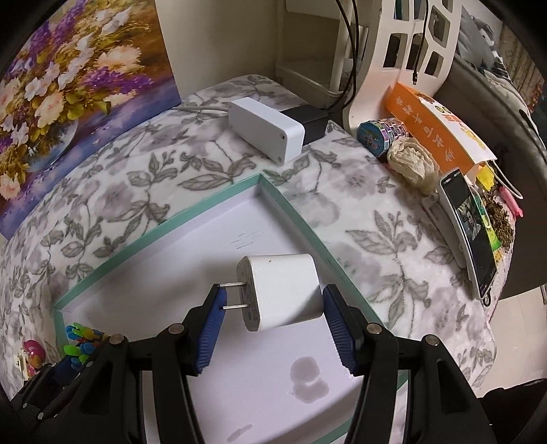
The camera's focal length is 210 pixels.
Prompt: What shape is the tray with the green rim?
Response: It is rectangular.

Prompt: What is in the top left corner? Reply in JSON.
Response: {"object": "picture of flowers"}

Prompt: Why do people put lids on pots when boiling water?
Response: A lid traps heat, so the water boils faster.

Prompt: Depth reading at the white plug-in charger seen at x=284, y=294?
Response: 10.7 centimeters

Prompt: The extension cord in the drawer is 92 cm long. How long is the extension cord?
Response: The extension cord is 92 cm long.

Prompt: Next: the spot at x=199, y=403 or the white box seen at x=267, y=127, which is closer to the camera?
Response: the spot at x=199, y=403

Prompt: What's the spatial distance between the white box seen at x=267, y=127 and the white plug-in charger seen at x=284, y=294?
Response: 18.6 centimeters

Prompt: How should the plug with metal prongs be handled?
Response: Hold it by its plastic body and avoid bending the metal prongs.

